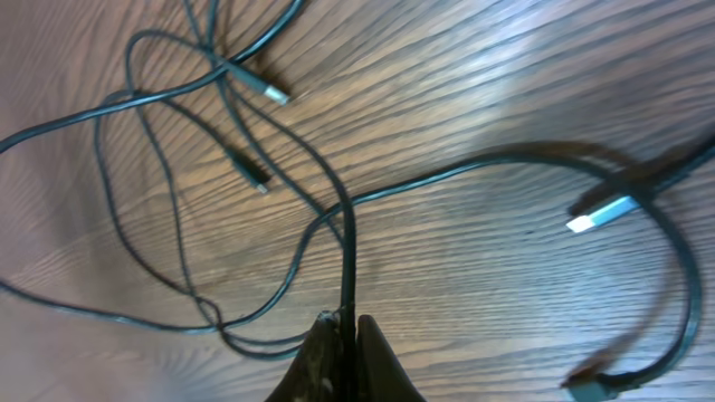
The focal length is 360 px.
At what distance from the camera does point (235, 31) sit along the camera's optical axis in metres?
0.200

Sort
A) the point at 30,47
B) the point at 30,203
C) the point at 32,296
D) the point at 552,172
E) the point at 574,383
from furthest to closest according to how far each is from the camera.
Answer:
the point at 32,296 > the point at 30,203 > the point at 30,47 > the point at 574,383 > the point at 552,172

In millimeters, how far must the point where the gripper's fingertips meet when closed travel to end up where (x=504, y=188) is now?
104

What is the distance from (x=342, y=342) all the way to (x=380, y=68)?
13.1 centimetres

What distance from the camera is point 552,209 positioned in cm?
15.7

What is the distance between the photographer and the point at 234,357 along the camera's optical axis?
0.349 meters

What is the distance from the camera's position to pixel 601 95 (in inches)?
5.24

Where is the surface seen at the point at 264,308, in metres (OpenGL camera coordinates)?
(-0.072, -0.088, -0.291)

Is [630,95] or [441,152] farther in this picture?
[441,152]

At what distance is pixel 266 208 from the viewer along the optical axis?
244 millimetres

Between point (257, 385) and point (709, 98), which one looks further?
point (257, 385)

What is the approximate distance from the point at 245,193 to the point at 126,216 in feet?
0.558

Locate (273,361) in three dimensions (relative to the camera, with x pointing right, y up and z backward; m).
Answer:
(-0.071, -0.142, -0.316)

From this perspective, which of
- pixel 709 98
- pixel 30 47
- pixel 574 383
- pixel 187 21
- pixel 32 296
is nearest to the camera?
pixel 709 98

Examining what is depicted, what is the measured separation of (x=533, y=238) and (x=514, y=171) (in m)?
0.033

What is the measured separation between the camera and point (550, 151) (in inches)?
5.83

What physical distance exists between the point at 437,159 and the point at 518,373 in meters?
0.128

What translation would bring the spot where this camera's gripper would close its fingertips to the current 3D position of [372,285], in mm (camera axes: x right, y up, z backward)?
(12, -18, -130)

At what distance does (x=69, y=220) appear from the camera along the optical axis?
0.410 metres

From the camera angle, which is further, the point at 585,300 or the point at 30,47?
the point at 30,47

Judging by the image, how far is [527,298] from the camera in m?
0.179

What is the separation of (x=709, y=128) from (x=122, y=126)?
13.79 inches

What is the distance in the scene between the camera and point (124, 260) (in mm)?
381

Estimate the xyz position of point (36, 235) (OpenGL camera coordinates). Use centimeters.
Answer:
(-42.7, -4.8, -48.1)

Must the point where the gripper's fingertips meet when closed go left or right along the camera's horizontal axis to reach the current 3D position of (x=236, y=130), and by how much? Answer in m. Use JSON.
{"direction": "left", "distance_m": 0.074}

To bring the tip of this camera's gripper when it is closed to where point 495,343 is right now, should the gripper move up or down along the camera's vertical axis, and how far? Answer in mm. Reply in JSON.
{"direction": "down", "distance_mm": 44}

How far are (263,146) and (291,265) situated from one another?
0.085 meters
